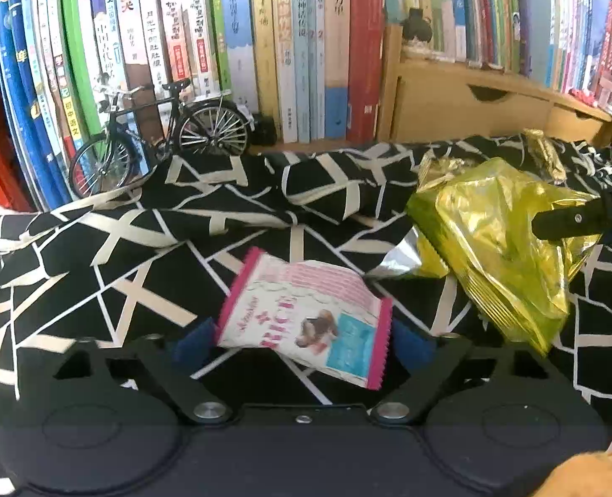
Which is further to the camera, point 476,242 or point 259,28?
point 259,28

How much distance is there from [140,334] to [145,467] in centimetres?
12.9

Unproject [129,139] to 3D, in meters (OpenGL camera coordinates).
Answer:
(-0.159, 0.098, -0.239)

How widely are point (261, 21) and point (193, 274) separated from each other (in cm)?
22.9

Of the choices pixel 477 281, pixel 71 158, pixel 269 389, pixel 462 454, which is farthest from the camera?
pixel 71 158

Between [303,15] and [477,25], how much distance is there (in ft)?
0.755

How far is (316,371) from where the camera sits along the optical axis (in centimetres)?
14.2

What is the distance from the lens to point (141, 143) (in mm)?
246

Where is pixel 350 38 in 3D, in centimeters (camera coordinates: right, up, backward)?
(4.1, 19.3, -24.0)

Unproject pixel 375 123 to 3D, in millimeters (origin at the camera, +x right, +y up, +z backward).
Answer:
(68, 122, -283)

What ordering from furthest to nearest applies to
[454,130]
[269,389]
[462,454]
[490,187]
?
[454,130]
[490,187]
[269,389]
[462,454]

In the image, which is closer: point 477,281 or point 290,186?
point 477,281

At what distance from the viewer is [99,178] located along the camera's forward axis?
231mm

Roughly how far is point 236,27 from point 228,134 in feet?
0.346

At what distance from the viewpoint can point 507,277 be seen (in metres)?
0.157

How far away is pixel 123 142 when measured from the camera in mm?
236

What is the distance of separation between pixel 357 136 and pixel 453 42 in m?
0.181

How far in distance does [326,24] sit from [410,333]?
26.4 centimetres

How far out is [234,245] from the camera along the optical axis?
0.200 meters

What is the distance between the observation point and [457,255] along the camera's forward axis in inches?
6.92

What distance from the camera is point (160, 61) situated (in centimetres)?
21.5

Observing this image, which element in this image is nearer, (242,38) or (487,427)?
(487,427)

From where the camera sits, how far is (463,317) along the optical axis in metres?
0.162
